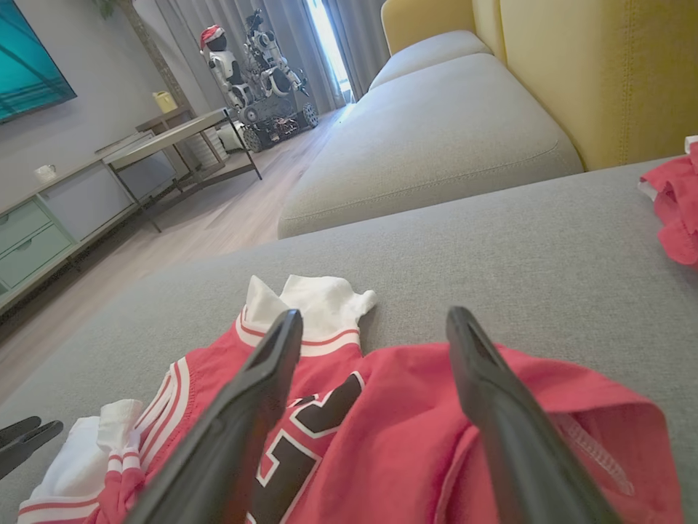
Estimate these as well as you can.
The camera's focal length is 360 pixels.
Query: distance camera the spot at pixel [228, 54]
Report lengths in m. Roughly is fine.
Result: Approx. 3.5 m.
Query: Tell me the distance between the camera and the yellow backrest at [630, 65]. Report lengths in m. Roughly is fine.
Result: Approx. 0.4 m.
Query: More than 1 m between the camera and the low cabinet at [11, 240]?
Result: Yes.
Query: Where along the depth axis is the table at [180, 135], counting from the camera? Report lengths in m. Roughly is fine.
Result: Approx. 2.1 m.
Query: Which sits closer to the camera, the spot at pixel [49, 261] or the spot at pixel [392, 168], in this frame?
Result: The spot at pixel [392, 168].
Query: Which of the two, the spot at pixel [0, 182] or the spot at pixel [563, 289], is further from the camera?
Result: The spot at pixel [0, 182].
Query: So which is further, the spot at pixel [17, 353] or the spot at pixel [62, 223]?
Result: The spot at pixel [62, 223].
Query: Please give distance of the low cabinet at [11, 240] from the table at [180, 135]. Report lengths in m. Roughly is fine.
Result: Approx. 1.0 m.
